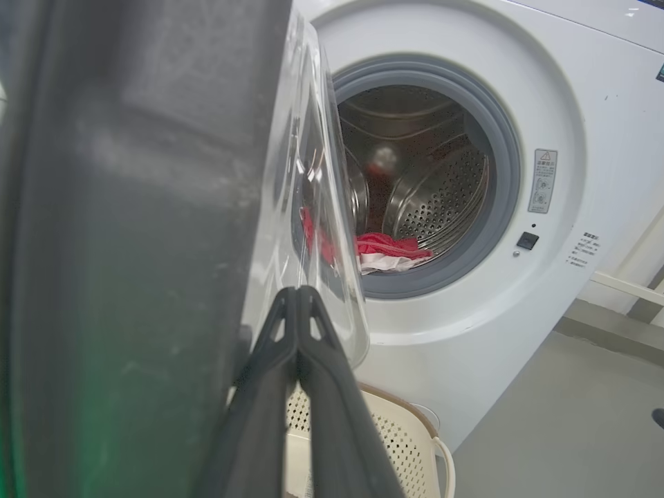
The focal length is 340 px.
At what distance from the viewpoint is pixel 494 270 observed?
53.5cm

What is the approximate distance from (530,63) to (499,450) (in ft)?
2.54

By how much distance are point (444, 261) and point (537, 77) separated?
266 mm

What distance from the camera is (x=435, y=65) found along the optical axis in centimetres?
45.0

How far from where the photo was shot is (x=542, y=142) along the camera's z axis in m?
0.47

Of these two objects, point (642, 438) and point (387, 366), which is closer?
point (387, 366)

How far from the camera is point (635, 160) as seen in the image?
0.43m

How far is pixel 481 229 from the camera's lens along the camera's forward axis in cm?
51.7

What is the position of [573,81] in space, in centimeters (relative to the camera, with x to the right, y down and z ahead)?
(27.9, -19.3, 41.5)

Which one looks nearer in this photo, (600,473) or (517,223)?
(517,223)

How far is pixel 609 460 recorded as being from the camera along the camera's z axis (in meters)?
0.86

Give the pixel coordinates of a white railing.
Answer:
(663,298)

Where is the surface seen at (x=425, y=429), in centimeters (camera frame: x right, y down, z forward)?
(15.4, 29.9, 55.8)

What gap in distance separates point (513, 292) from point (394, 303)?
0.18m

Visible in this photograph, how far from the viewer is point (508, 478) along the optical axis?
2.322 ft

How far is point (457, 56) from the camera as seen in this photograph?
44.1 centimetres

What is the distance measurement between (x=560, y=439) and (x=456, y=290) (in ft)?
2.13
